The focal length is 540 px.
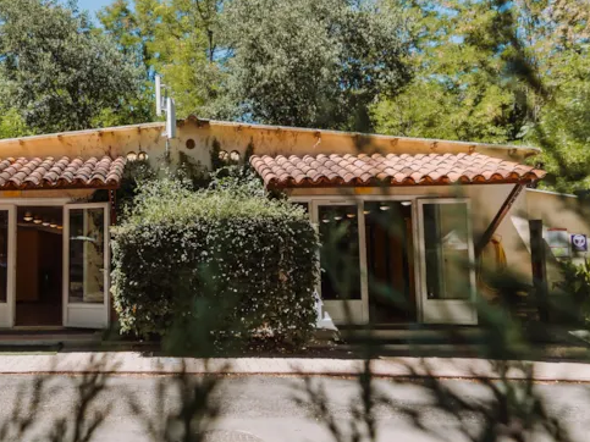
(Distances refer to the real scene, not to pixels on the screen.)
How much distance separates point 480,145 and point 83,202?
8.83 m

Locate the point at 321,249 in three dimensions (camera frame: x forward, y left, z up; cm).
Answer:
(177, -7, -9)

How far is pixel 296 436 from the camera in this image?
5874mm

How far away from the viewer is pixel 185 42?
27058 mm

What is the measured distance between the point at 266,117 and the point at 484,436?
22473 millimetres

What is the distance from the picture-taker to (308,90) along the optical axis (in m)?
22.8

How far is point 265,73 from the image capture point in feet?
74.3

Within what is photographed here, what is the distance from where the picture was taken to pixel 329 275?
1.67 metres

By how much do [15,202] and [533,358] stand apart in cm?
1196

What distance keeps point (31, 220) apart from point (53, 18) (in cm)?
1477

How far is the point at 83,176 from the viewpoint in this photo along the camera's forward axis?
414 inches

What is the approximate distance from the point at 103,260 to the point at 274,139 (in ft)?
15.8

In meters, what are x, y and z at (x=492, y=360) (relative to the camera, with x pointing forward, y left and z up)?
(1.52, -0.48, -0.35)

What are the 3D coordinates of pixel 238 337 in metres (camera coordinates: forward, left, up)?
(1.62, 0.18, -0.35)

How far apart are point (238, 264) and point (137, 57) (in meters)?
24.0

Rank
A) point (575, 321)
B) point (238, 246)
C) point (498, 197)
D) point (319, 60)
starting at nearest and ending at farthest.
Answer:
point (575, 321), point (238, 246), point (498, 197), point (319, 60)

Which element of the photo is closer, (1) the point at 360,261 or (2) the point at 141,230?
(1) the point at 360,261

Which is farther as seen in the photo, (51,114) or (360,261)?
(51,114)

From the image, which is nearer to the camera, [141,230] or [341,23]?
[141,230]

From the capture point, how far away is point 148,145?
40.3 feet

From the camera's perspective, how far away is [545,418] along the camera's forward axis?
1.54 meters

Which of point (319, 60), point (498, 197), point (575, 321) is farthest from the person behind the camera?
point (319, 60)

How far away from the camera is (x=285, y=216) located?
392 inches
